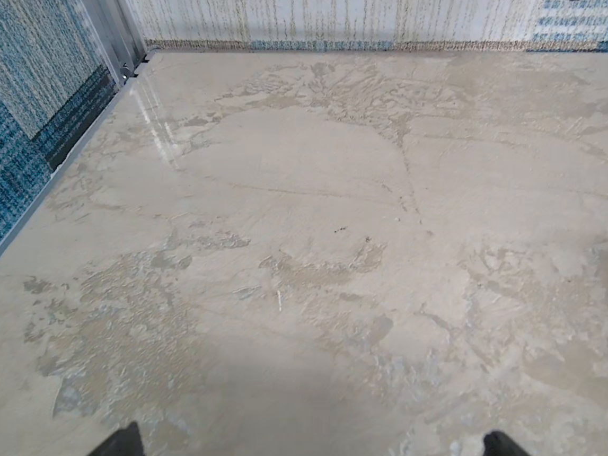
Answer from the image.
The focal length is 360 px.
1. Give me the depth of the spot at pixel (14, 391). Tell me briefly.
Somewhere near 7.0 inches.
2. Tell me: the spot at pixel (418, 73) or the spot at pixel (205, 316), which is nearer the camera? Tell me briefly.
The spot at pixel (205, 316), it seems.
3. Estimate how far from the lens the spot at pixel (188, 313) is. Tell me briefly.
7.7 inches, roughly.
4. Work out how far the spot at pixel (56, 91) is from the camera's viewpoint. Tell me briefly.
About 13.6 inches.
